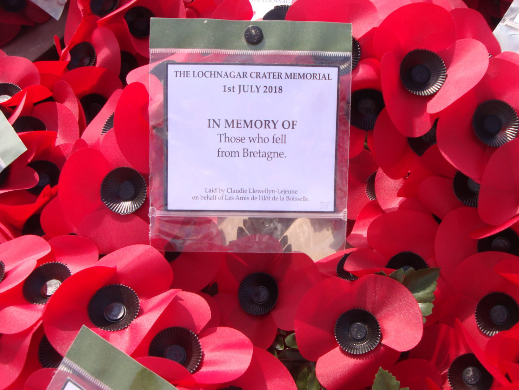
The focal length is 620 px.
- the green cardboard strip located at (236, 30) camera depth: 274 mm
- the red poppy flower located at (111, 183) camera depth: 292 mm
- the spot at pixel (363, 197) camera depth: 329 mm
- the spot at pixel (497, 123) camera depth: 278 mm
